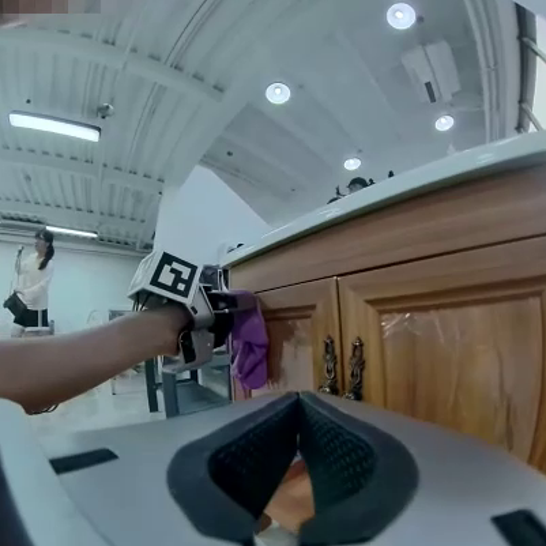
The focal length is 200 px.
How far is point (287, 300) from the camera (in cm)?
33.1
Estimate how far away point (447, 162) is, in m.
0.165
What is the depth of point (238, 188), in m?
6.740
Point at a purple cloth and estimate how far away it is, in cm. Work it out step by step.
Pixel: (249, 341)
Endpoints: (249, 309), (249, 388)
Span in the image = 388 - 309 = 79 px
Real span ≈ 14.3 cm
Depth = focal length · real span / span in the image = 200 · 14.3 / 79 = 36.2 cm
